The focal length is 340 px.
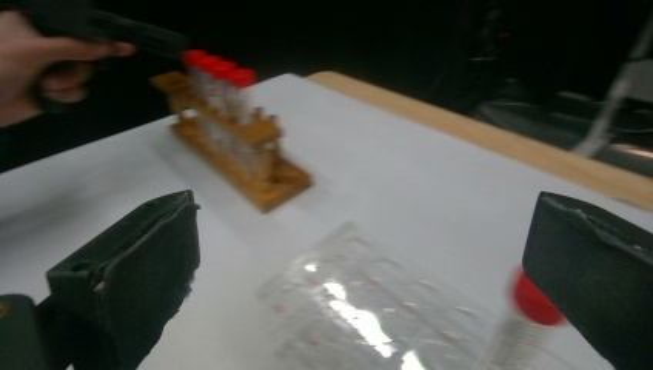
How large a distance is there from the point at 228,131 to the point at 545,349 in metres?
0.303

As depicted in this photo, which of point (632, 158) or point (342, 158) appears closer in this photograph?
point (342, 158)

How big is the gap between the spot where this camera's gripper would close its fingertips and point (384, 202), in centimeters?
24.0

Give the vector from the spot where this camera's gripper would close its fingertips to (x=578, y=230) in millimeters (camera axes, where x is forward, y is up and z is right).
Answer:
(-41, -3, 45)

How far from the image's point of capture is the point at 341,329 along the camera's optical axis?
0.557 feet

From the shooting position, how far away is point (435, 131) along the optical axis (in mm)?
451

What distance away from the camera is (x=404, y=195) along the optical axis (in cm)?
35.5

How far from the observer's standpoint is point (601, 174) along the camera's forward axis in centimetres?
39.5

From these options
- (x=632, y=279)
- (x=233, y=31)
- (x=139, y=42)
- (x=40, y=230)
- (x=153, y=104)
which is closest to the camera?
(x=632, y=279)

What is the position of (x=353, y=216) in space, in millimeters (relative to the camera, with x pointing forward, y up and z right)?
(332, -32, 27)

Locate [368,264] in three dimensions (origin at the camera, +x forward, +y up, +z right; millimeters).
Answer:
(201, -48, 26)

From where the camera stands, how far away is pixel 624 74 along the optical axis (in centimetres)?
125.8

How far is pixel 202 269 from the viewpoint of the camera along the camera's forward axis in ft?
0.955

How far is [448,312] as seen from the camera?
0.175 m

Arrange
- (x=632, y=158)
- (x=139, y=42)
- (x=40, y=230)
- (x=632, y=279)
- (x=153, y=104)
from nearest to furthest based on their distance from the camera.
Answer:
(x=632, y=279) < (x=139, y=42) < (x=40, y=230) < (x=153, y=104) < (x=632, y=158)

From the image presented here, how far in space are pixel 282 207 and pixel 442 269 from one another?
165mm

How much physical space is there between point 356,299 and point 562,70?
1619mm

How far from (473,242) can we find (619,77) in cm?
146.3

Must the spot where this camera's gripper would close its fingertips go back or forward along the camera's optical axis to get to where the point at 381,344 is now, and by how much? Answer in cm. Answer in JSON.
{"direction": "forward", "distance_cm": 5.0}

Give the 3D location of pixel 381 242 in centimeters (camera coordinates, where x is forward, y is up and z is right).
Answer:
(30.4, -5.3, 5.0)

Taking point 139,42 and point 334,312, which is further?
point 139,42

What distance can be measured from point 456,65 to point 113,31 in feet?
4.818

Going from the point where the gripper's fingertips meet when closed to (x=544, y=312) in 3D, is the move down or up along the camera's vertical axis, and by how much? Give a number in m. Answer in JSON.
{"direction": "down", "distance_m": 0.038}

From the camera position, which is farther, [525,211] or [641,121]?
[641,121]

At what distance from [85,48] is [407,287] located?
0.333m

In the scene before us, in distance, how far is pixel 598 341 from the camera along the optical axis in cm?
6.8

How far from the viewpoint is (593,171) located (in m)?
0.399
